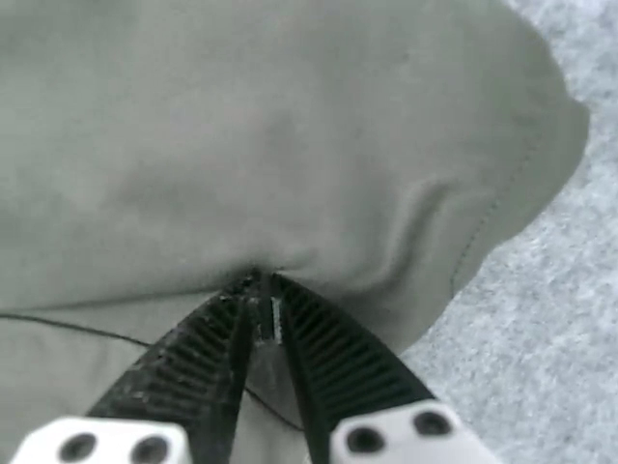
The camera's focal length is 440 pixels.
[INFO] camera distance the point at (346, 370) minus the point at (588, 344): -0.049 meters
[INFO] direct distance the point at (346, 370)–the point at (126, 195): 0.068 meters
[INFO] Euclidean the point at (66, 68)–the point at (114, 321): 0.067 meters
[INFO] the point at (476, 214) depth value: 0.117 meters
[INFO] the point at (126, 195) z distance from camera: 0.110 meters
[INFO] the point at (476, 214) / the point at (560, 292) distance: 0.043 meters
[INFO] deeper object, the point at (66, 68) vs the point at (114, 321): the point at (114, 321)
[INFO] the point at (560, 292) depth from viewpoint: 0.133 meters
